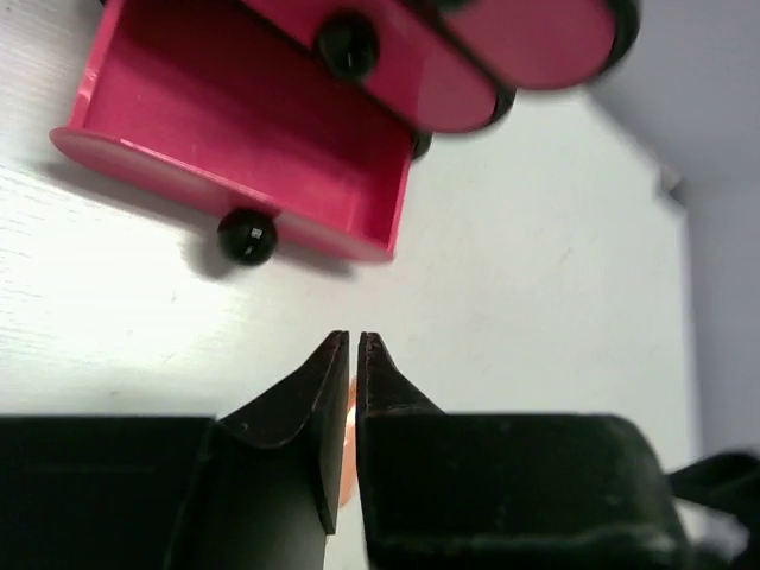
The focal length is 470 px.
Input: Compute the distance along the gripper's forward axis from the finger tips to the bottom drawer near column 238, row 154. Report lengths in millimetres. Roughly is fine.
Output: 139 mm
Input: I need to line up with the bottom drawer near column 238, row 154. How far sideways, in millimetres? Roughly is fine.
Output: 70 mm left
